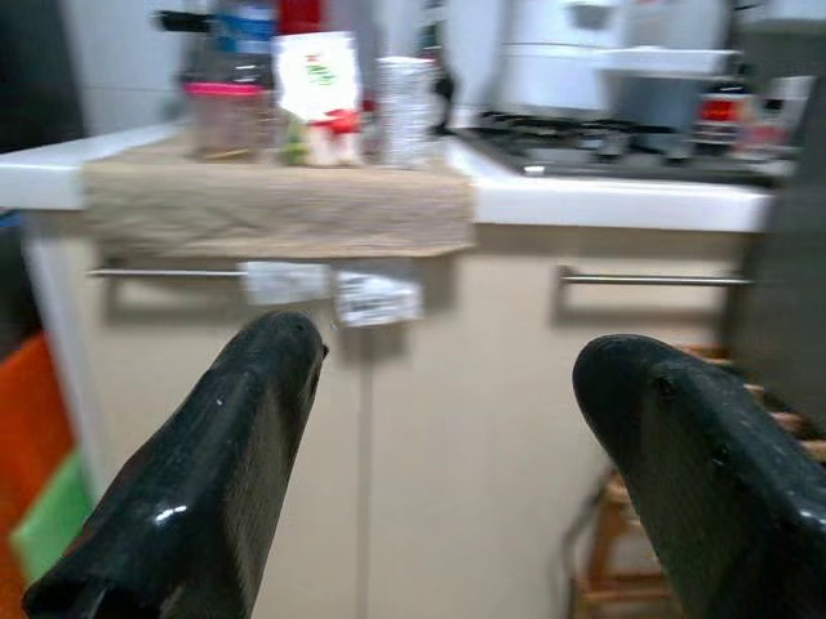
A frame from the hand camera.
**Judging by the image, how wide do you think the small pink-lidded tub is? Use a full sentence.**
The physical width of the small pink-lidded tub comes out to 0.054 m.

